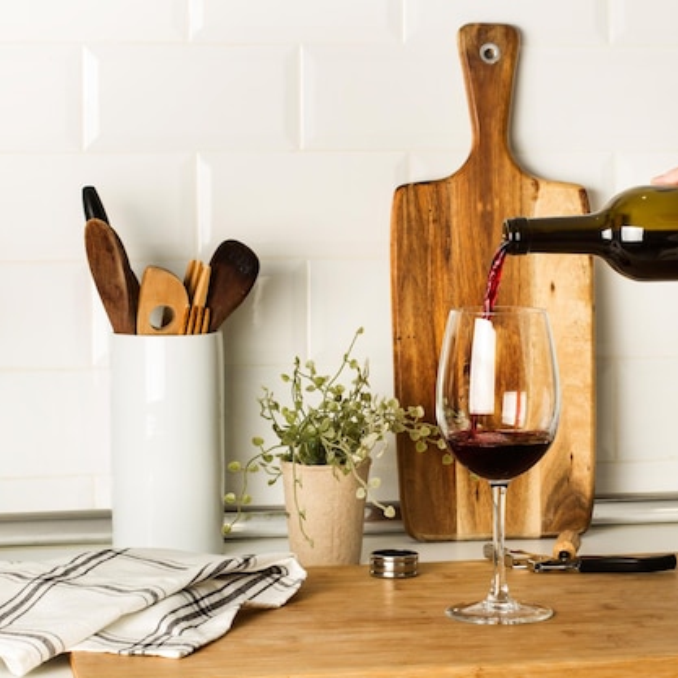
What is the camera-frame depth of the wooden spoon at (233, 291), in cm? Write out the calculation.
Opposite edges: (226, 239), (218, 329)
Physical span across the line of sight ≈ 7.7 cm
Apparent span = √((226 - 218)² + (329 - 239)²) = 90 px
Focal length ≈ 2190 px
Distance from the camera = focal length · physical span / apparent span = 2190 · 7.7 / 90 = 187.4 cm
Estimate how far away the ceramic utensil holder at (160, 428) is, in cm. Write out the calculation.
Opposite edges: (167, 335), (167, 549)
Physical span across the line of sight ≈ 17.9 cm
Apparent span = 549 - 335 = 214 px
Distance from the camera = focal length · physical span / apparent span = 2190 · 17.9 / 214 = 183.2 cm
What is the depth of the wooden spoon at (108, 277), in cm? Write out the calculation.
Opposite edges: (92, 219), (135, 333)
Physical span across the line of sight ≈ 10.3 cm
Apparent span = √((135 - 92)² + (333 - 219)²) = 122 px
Distance from the camera = focal length · physical span / apparent span = 2190 · 10.3 / 122 = 184.9 cm
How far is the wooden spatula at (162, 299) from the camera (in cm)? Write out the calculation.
Opposite edges: (161, 267), (161, 335)
Physical span across the line of sight ≈ 5.7 cm
Apparent span = 335 - 267 = 68 px
Distance from the camera = focal length · physical span / apparent span = 2190 · 5.7 / 68 = 183.6 cm
